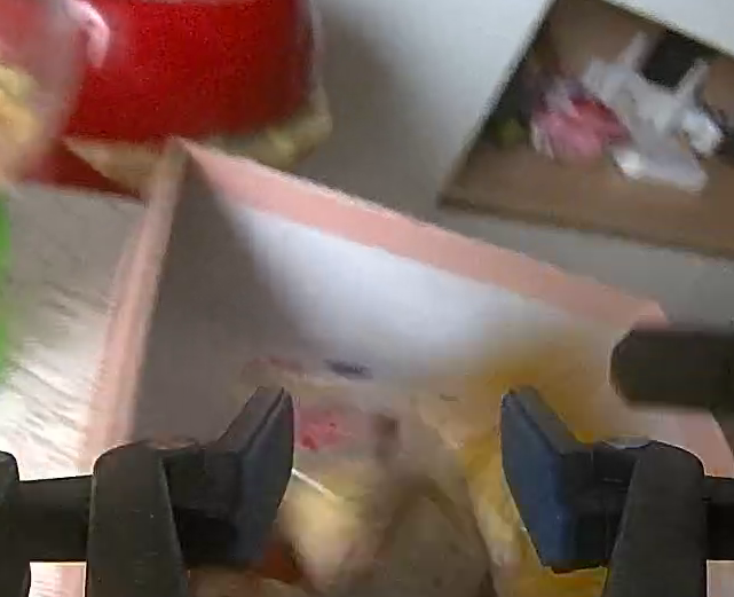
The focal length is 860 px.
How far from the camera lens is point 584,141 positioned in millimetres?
1277

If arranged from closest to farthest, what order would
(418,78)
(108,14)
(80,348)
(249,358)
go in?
(80,348) → (249,358) → (108,14) → (418,78)

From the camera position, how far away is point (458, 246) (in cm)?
28.8

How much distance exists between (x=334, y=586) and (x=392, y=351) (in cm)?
12.8

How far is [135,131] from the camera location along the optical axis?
465 mm

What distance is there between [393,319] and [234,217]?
2.72 inches

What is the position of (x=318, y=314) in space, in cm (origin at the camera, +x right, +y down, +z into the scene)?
(-1.7, 0.6, 29.9)

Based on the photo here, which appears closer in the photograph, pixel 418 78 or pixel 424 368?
pixel 424 368

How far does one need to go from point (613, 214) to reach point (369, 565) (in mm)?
1148

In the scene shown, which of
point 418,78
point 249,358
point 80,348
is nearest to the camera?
point 80,348

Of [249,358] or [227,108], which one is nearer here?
[249,358]

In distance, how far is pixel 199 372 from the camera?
274mm

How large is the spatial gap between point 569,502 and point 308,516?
0.375ft

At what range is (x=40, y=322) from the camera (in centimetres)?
26.2

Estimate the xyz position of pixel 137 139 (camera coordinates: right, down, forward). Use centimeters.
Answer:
(-13.0, -8.8, 46.9)

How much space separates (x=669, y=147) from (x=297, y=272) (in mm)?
1319

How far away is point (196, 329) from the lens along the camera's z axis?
286 mm

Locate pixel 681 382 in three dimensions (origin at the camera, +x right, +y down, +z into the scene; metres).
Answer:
(0.062, 0.018, 0.162)

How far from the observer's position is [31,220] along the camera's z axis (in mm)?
295

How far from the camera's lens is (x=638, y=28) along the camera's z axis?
1355 mm

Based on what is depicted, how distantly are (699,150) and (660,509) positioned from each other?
5.271ft

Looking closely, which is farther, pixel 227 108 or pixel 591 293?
pixel 227 108

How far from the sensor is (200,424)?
258 millimetres
